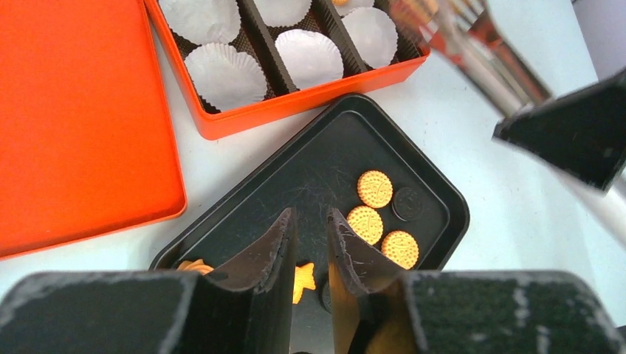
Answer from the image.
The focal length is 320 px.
Query: Answer right or left: where is the tray at x=351, y=141 relative to the orange lid in the photo? Return JSON.
Result: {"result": "right"}
Query: Left or right: which way does the orange cookie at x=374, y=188 travel to reach the orange box at x=218, y=125 in this shot? Return JSON.
Result: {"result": "left"}
Query: After a forward step of 30 centimetres, would the gripper's fingertips sit short of the orange box at x=218, y=125? Return JSON.
Result: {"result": false}
